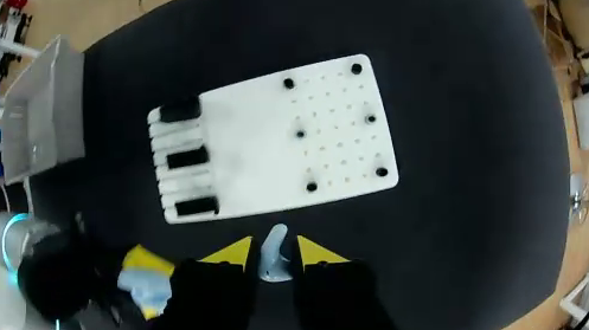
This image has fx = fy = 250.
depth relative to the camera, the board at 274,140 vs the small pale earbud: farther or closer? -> farther
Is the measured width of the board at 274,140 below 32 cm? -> Yes.
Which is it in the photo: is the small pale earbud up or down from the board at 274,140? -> down
